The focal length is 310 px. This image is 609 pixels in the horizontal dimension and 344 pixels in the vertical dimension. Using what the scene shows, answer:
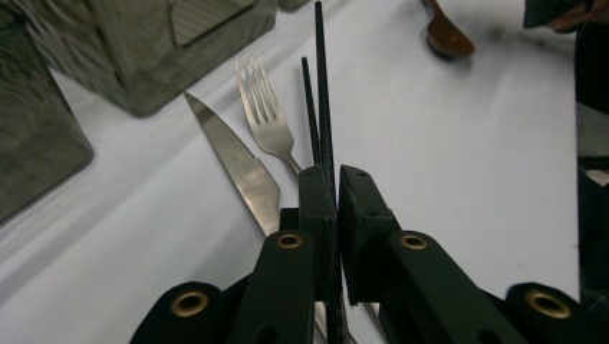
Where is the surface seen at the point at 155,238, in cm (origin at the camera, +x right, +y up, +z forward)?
(-7.3, -3.3, 15.2)

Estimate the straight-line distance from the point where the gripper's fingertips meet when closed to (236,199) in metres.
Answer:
0.075

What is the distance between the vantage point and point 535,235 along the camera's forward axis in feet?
0.623

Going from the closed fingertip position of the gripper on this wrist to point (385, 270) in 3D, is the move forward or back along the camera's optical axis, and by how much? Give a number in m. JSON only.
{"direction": "back", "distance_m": 0.039}

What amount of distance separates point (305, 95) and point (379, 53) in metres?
0.093

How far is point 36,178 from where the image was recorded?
14.5cm

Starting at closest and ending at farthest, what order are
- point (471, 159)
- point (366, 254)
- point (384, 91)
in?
point (366, 254) → point (471, 159) → point (384, 91)

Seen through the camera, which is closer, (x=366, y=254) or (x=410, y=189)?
(x=366, y=254)

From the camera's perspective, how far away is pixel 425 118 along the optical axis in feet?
0.772

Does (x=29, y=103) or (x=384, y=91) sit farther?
(x=384, y=91)

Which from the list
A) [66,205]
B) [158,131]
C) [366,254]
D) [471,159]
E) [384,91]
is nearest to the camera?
[366,254]

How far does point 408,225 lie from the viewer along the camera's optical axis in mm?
179

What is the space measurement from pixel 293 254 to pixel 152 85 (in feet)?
0.518

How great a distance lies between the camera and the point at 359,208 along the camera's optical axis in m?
0.080

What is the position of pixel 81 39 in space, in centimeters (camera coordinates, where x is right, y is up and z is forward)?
(-11.4, 6.8, 15.7)

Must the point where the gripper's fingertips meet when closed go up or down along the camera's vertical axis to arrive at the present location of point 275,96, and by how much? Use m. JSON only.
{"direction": "up", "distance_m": 0.059}

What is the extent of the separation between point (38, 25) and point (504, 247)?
0.292 m

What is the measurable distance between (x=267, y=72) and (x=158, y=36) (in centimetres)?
8.6

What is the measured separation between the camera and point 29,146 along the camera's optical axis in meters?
0.134

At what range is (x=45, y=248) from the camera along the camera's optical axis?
14.2 cm

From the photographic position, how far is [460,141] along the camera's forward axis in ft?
0.745

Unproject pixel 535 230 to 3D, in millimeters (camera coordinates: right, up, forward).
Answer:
(143, -36, 192)

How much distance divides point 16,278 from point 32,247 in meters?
0.014

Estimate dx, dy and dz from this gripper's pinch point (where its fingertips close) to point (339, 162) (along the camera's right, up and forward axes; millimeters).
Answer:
(13, 13, 84)

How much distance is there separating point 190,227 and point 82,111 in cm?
10.5

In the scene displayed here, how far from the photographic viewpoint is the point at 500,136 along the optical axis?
237mm
